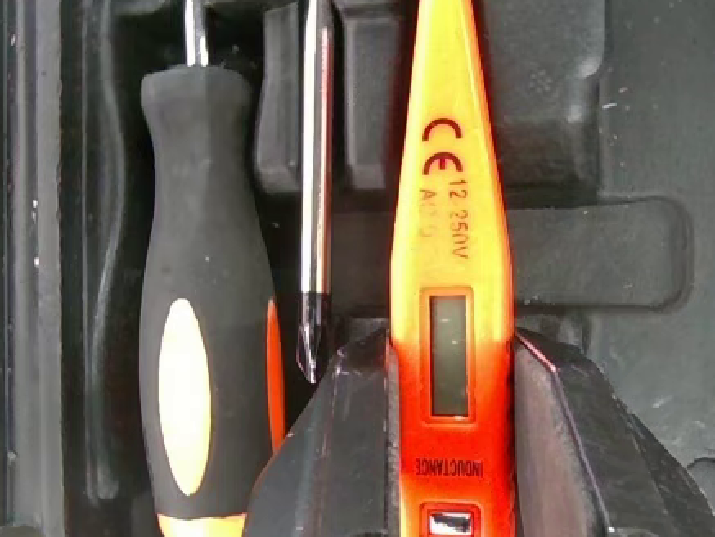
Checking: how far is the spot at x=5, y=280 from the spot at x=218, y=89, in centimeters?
My estimate is 4.8 cm.
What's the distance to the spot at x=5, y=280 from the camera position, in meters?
I'd say 0.112 m.
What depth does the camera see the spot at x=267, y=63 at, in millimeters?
Approximately 111 mm.
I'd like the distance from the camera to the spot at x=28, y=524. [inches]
About 4.3 in from the camera.
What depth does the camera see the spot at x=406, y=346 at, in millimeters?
Around 97 mm.
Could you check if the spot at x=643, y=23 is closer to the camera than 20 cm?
Yes
